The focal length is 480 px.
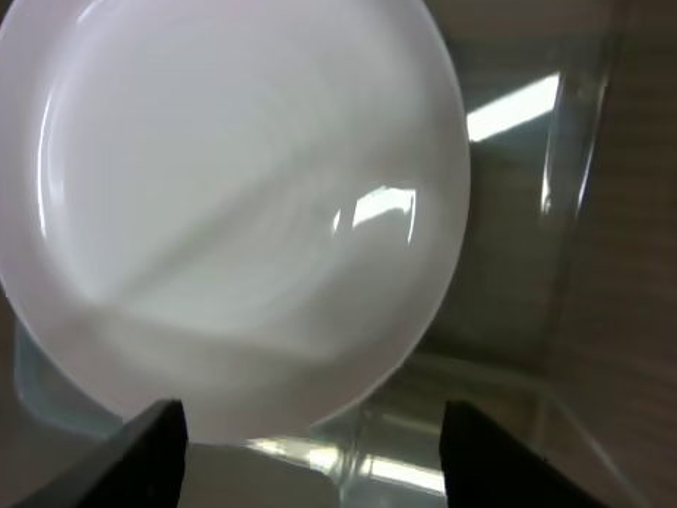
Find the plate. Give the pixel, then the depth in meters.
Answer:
(222, 198), 0.191 meters

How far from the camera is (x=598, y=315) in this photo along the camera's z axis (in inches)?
6.90

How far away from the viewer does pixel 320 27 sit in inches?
6.91

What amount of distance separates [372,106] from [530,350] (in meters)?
0.109

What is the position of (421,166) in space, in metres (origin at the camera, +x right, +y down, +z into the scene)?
(0.031, -0.033, 0.179)

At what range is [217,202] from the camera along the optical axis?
191 millimetres

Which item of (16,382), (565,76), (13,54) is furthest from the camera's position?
(16,382)

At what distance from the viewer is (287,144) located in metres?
0.183

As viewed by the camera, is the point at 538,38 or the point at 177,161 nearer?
the point at 538,38

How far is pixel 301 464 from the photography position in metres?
0.210

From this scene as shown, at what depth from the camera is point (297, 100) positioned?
0.180 m

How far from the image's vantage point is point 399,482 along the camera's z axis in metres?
0.200

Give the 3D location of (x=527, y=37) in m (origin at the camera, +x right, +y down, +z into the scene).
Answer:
(0.065, -0.075, 0.168)

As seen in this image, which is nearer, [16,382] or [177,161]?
[177,161]

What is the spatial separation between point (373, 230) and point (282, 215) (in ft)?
0.119

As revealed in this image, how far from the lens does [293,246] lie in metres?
0.188

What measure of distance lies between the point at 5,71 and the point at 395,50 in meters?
0.162

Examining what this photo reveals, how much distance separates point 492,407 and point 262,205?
11.9 centimetres
